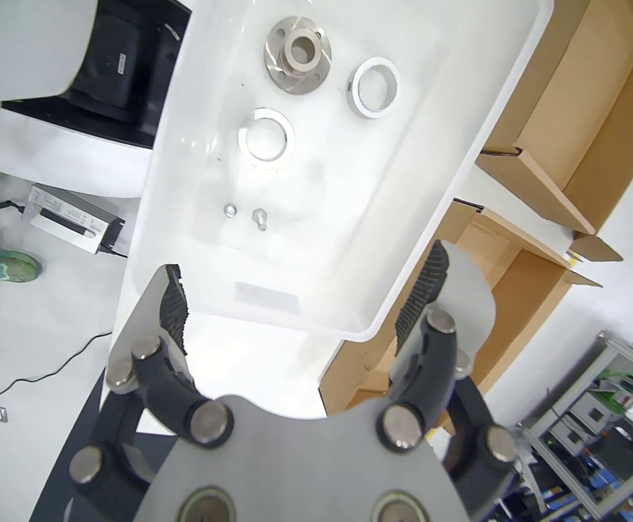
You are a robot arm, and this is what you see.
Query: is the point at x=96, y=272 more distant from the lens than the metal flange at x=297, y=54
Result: Yes.
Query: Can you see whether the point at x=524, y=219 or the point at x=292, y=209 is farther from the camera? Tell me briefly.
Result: The point at x=524, y=219 is the more distant one.
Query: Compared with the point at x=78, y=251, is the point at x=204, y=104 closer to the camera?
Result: Yes.
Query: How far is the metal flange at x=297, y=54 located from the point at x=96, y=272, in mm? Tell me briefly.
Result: approx 1142 millimeters
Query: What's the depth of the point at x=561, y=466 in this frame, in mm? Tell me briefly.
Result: Roughly 2159 millimeters.
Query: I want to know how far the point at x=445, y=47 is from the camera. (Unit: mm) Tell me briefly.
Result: It's 232 millimeters away.
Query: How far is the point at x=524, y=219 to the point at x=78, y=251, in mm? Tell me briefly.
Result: roughly 1292 millimeters
